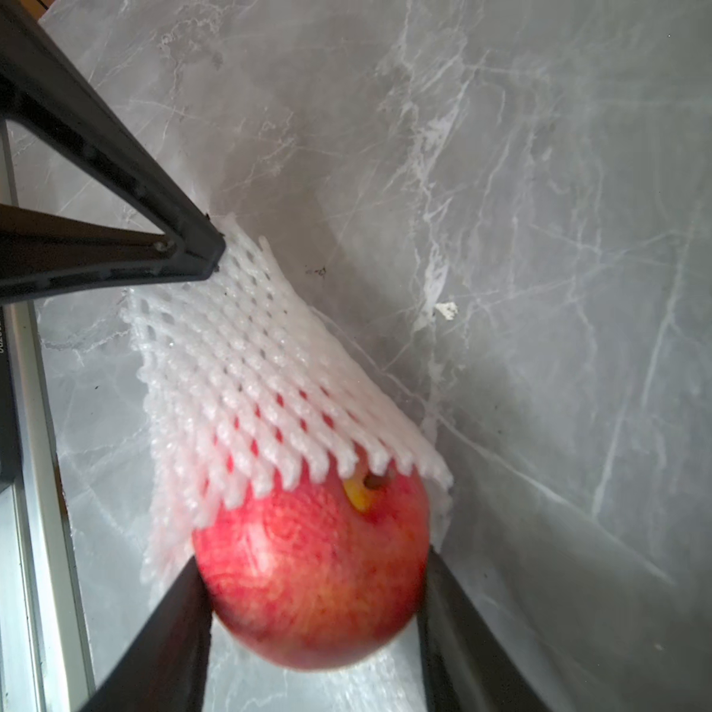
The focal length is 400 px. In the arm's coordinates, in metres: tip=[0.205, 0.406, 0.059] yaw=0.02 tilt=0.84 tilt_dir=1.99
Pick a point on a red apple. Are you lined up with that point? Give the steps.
Red apple: at (314, 586)
Where the gripper would land if lowered straight down: (319, 575)
Error right in the picture ~ 0.006 m
Error up in the picture ~ 0.001 m
Picture right, in the arm's axes = (cos(yaw), sin(yaw)) = (cos(0.02), sin(0.02)) = (1.000, 0.020)
Picture up, in the arm's axes = (-sin(yaw), cos(yaw)) = (-0.020, 1.000)
Move = error right * picture right + error up * picture up = 0.006 * (1.000, 0.020) + 0.001 * (-0.020, 1.000) = (0.006, 0.001) m
Target = tip + move = (0.205, 0.406) + (0.006, 0.001) = (0.211, 0.407) m
Distance to move = sqrt(0.006**2 + 0.001**2) = 0.006 m
Lined up (within 0.02 m)? 0.006 < 0.02, so yes
